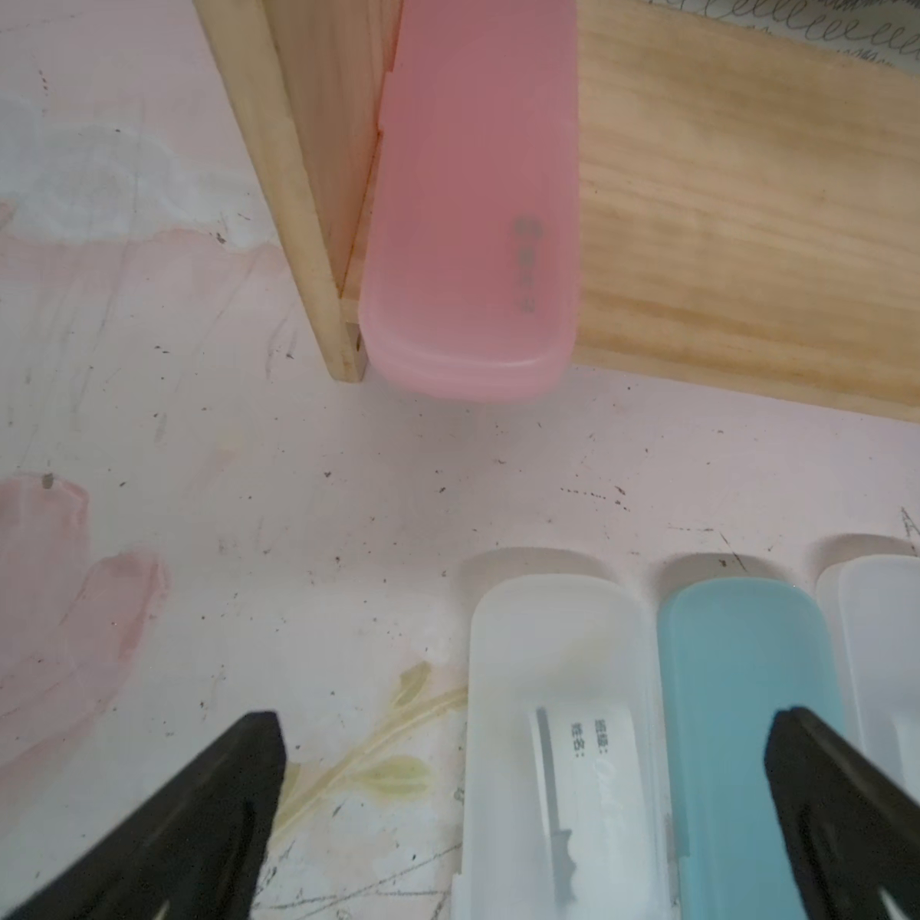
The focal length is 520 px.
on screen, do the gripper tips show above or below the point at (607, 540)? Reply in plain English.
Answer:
In the frame, the gripper tips are below the point at (607, 540).
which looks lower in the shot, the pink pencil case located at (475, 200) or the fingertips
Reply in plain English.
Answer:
The fingertips are lower in the shot.
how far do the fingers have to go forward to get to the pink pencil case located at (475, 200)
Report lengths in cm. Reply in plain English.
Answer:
I'd say 14.3 cm.
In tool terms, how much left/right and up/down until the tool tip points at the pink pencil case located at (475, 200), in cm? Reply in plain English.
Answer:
That's 1.8 cm left and 7.8 cm up.
